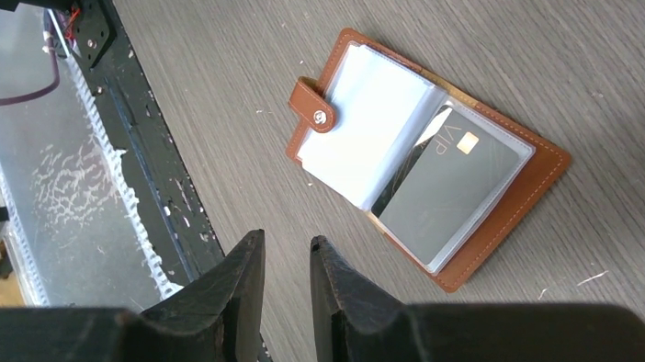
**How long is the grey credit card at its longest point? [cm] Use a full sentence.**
Along its longest axis, the grey credit card measures 9 cm.

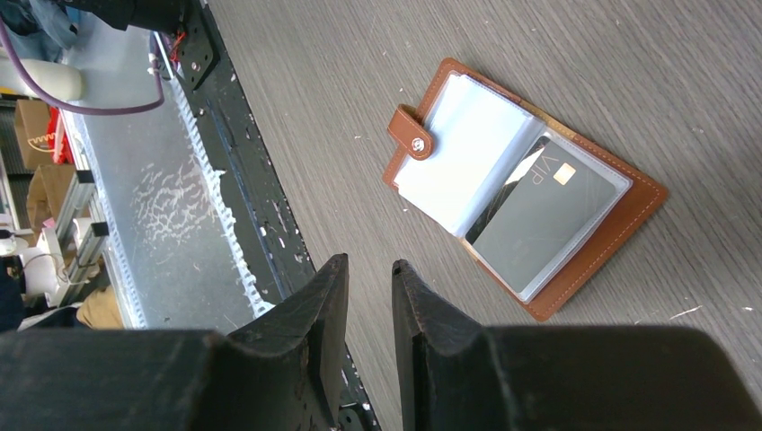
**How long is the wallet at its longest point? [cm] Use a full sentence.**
Along its longest axis, the wallet measures 15 cm.

